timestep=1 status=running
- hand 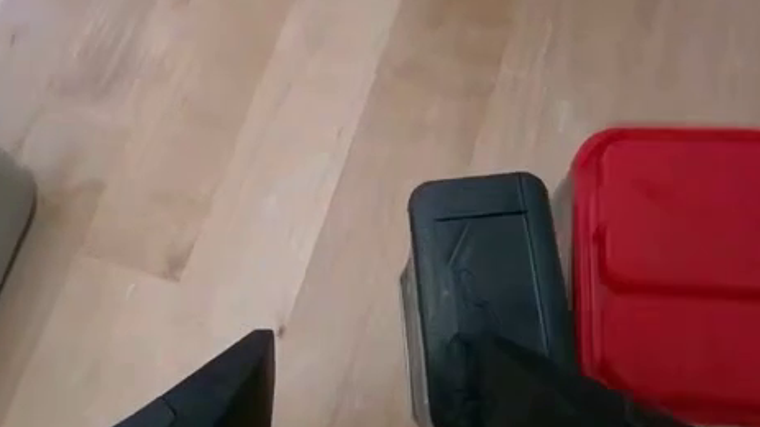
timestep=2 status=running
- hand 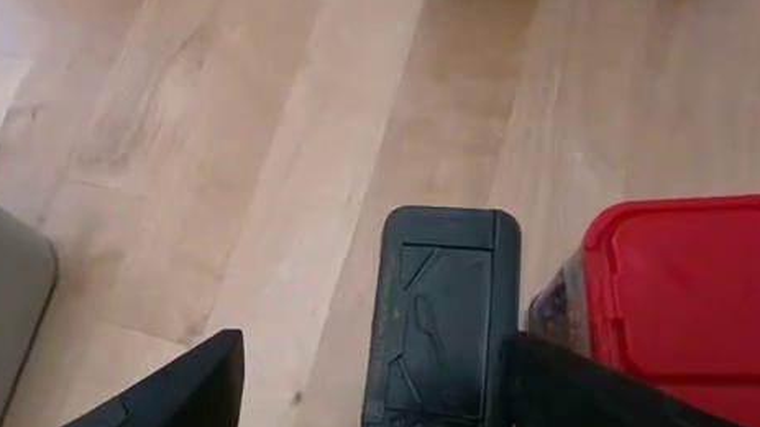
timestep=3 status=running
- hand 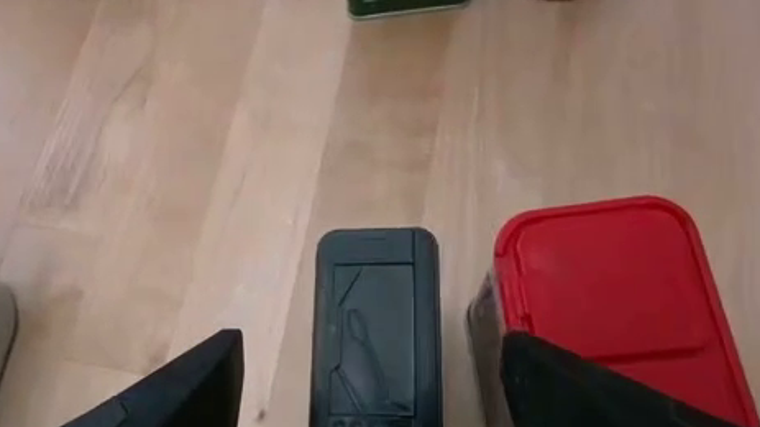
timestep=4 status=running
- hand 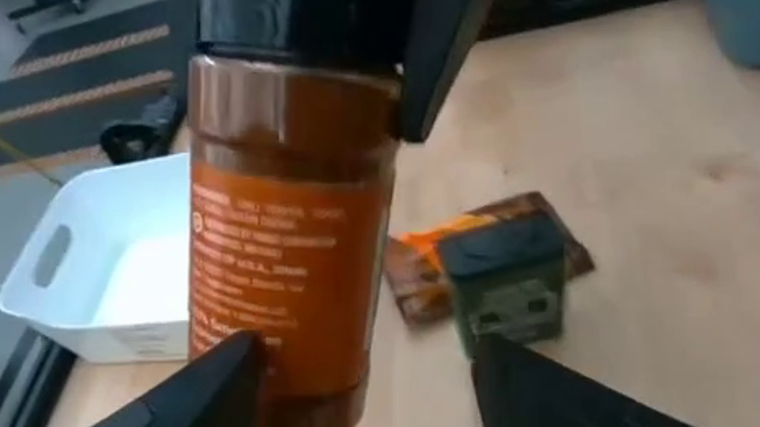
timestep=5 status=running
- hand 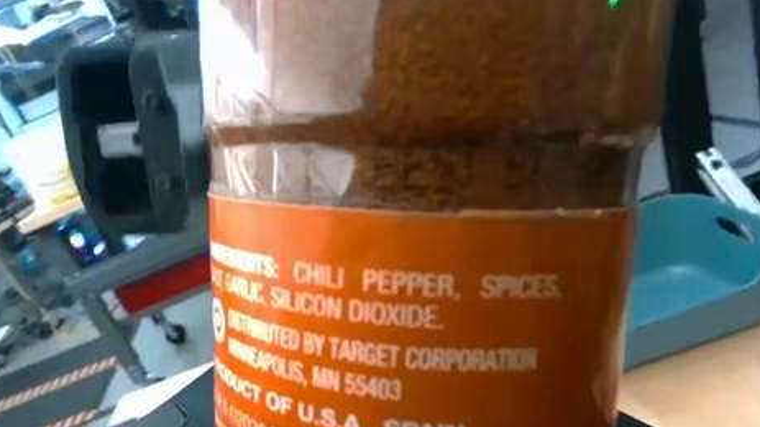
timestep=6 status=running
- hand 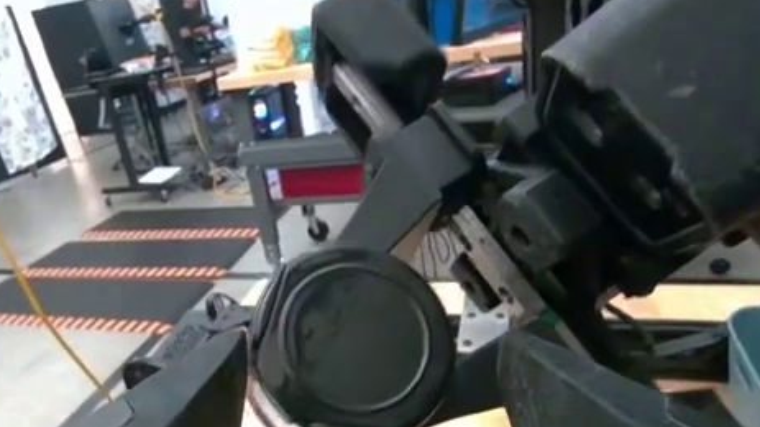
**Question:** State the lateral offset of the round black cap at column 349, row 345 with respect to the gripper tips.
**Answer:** left: 0.5cm

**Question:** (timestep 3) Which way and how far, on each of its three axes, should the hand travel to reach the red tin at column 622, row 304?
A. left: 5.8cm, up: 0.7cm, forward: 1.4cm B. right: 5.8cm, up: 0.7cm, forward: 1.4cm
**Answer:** B

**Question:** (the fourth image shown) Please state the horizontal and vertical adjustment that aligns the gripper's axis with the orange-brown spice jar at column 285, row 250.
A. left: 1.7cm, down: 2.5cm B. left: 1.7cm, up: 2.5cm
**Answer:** B

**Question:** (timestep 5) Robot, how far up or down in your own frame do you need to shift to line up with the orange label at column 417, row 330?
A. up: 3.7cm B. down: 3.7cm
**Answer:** A

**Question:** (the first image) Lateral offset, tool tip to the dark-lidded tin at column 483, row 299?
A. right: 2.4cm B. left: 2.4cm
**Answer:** A

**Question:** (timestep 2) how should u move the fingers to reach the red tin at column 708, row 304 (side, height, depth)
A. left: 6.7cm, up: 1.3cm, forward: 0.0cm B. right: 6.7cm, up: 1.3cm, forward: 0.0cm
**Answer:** B

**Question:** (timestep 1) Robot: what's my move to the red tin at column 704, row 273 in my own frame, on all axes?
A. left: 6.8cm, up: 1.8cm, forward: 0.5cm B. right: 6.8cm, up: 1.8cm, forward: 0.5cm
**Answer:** B

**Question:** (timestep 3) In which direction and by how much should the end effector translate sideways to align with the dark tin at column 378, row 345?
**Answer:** right: 0.3cm

